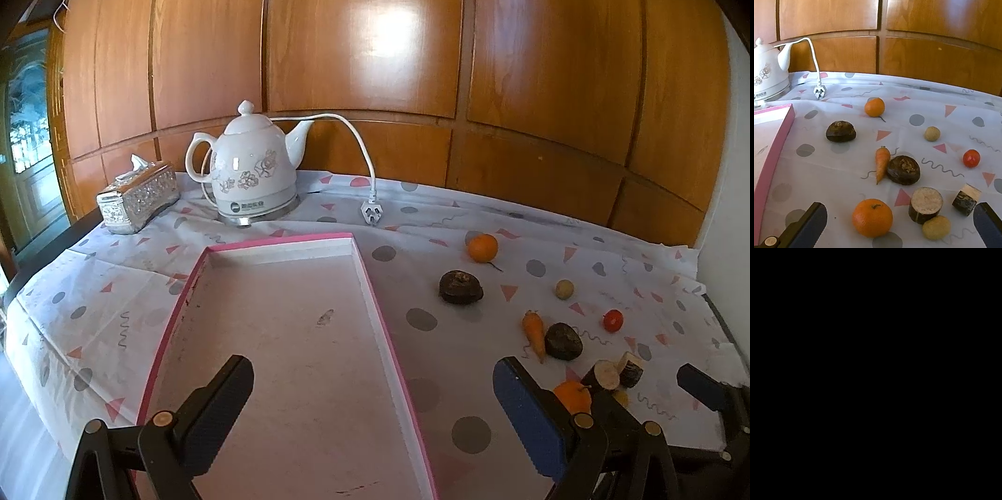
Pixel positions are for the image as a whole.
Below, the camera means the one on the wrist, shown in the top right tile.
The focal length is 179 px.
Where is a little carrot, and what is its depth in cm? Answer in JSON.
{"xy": [882, 163], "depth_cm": 23.5}
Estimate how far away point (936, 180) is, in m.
0.236
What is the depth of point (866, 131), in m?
0.309
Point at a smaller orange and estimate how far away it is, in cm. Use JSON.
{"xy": [874, 107], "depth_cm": 33.2}
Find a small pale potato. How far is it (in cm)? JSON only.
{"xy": [937, 227], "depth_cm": 16.1}
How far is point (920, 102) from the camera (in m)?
0.363
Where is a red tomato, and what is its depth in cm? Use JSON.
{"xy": [971, 158], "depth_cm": 25.0}
